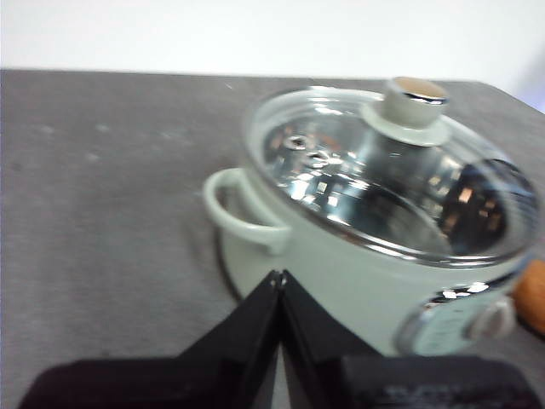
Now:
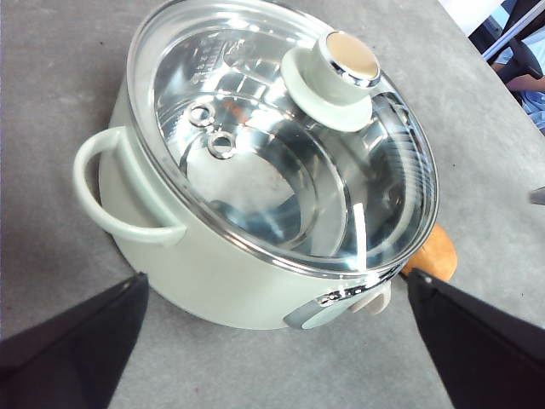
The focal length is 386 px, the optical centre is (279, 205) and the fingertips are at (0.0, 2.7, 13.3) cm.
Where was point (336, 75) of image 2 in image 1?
[409, 100]
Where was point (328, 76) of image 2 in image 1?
[402, 103]
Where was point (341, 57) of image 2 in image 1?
[411, 89]
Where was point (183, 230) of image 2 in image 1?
[287, 231]
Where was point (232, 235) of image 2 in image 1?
[331, 226]
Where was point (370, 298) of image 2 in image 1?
[488, 316]
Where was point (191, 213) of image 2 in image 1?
[293, 213]
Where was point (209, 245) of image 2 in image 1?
[312, 243]
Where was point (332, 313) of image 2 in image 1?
[446, 337]
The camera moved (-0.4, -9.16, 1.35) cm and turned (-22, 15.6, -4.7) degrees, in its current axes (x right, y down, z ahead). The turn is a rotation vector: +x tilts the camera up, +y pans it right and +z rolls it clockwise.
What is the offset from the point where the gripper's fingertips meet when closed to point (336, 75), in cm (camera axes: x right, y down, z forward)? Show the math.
Same point in image 1: (409, 100)
Lens distortion: small
Without the rotation = (409, 100) rotated by (22, -15.6, 4.7) degrees = (328, -66)
Disparity in y = -66 - 75 = -141 px
Pixels from centre = -66 - 205 = -271 px
Depth = (focal length * move down - pixels from centre * move ahead) / disparity = (386 * (-9.16) - (-271) * 1.35) / (-141) = (-3535.76 - (-365.85)) / (-141) = -3169.91 / (-141) = 22.5 cm
Right of the camera = (x - centre x) * depth / focal length = (336 - 279) * 22.5 / 386 = 3.3 cm
Down from the camera = (y - centre y) * depth / focal length = (75 - 205) * 22.5 / 386 = -7.6 cm
Offset = (right, down, depth) - fingertips = (3.3, -7.6, 22.5) - (0.0, 2.7, 13.3) = (3.3, -10.3, 9.2) cm
Would the fingertips close on that exact spot? no
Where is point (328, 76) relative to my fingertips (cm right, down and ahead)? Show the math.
Same point in image 1: (402, 103)
Lens distortion: small
Without the rotation = (402, 103) rotated by (22, -15.6, 4.7) degrees = (320, -64)
Disparity in y = -64 - 76 = -140 px
Pixels from centre = -64 - 205 = -269 px
Depth = (focal length * move down - pixels from centre * move ahead) / disparity = (386 * (-9.16) - (-269) * 1.35) / (-140) = (-3535.76 - (-363.15)) / (-140) = -3172.61 / (-140) = 22.7 cm
Right of the camera = (x - centre x) * depth / focal length = (328 - 279) * 22.7 / 386 = 2.9 cm
Down from the camera = (y - centre y) * depth / focal length = (76 - 205) * 22.7 / 386 = -7.6 cm
Offset = (right, down, depth) - fingertips = (2.9, -7.6, 22.7) - (0.0, 2.7, 13.3) = (2.9, -10.3, 9.4) cm
Would the fingertips close on that exact spot? no
